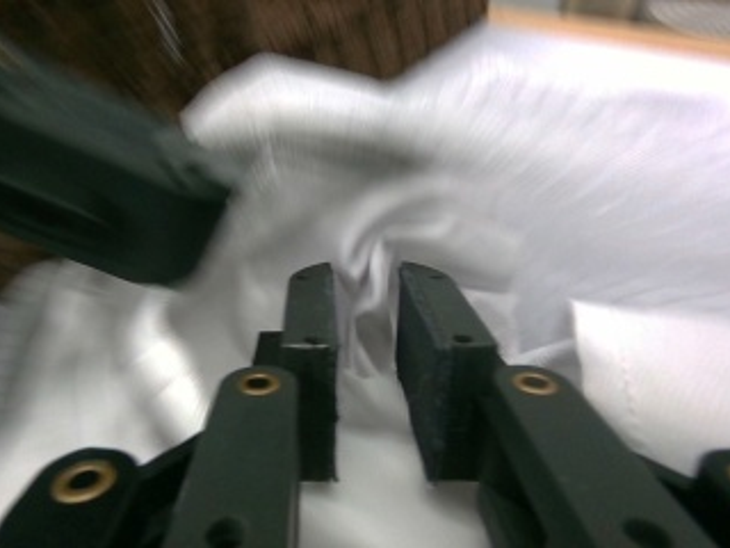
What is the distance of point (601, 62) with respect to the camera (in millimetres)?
314

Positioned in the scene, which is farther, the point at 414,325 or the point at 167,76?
the point at 167,76

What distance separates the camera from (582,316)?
6.87 inches

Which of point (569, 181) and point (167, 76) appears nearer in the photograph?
point (167, 76)

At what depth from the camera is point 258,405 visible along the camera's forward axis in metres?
0.065

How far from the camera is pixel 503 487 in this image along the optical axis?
0.224ft

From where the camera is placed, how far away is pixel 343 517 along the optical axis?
4.23 inches

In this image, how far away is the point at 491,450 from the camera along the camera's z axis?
0.073 m

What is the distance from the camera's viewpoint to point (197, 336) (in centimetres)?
16.7

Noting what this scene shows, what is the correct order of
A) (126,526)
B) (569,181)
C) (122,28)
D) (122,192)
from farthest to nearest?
(569,181) > (122,28) > (122,192) > (126,526)

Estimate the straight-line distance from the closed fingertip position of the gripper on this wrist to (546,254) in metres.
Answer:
0.111

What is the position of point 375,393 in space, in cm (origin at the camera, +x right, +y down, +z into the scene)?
(0.2, 3.3, 13.9)

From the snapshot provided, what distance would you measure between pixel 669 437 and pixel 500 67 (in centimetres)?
25.4

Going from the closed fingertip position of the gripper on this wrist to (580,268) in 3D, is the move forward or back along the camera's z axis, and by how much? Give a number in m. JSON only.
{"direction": "forward", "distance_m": 0.080}

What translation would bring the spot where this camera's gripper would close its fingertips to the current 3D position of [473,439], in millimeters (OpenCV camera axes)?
(18, 19, -34)

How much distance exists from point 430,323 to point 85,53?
152 mm

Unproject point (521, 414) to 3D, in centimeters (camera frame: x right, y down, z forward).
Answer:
(2.0, 1.8, 6.6)

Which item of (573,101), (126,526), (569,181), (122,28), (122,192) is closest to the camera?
(126,526)

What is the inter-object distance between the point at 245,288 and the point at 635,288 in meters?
0.139

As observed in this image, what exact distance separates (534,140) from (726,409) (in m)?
0.150

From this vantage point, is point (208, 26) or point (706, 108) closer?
point (208, 26)

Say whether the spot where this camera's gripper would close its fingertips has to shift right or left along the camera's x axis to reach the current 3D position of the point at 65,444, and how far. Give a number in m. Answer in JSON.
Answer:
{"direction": "left", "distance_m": 0.090}

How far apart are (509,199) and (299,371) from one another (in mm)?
170

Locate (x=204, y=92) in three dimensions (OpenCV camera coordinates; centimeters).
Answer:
(-6.8, -7.7, 20.5)

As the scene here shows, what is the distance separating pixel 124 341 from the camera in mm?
171

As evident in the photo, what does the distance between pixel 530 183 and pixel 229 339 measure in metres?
0.149

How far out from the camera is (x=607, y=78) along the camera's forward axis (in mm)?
297
